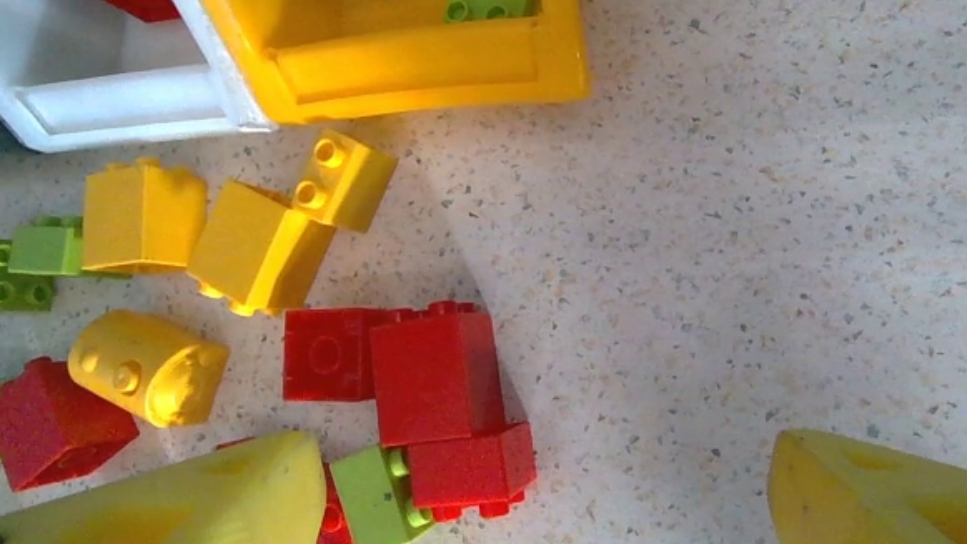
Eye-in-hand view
**Question:** In the camera's view, which way, left or right, should the green brick located at (375, 499) be pushed to move it away from the gripper?
**Answer:** Left

**Question:** Picture this frame reflected across its vertical center line. On which side of the yellow bricks located at (258, 247), left or right, does the red bricks located at (436, 375) land?
**Answer:** Left

**Question:** If the camera were pointing due north, would the red bricks located at (436, 375) be west or east of the yellow bricks located at (258, 247)?
**Answer:** East

**Question:** Suppose the wrist-camera picture is spun 180 degrees. Of the green brick located at (375, 499) or the yellow bricks located at (258, 247), which ends up closer to the image's top?
**Answer:** The green brick

